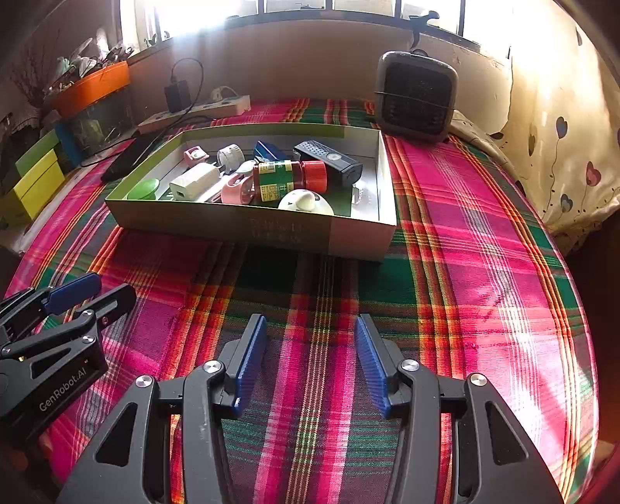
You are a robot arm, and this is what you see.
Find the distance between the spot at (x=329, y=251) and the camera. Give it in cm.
Looks like 15.4 centimetres.
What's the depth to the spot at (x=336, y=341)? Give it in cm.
It's 12.2 centimetres away.
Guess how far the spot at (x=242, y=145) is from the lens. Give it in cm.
Depth: 25.0 centimetres.
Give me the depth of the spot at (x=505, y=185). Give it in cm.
The depth is 23.8 centimetres.
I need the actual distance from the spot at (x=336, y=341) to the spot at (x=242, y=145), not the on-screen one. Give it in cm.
approx 23.7 centimetres
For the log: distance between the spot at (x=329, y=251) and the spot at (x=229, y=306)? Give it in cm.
~7.1 centimetres
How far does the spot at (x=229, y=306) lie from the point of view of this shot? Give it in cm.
Estimated at 13.5 centimetres.
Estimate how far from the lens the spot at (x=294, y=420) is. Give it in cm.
I'd estimate 9.6 centimetres.
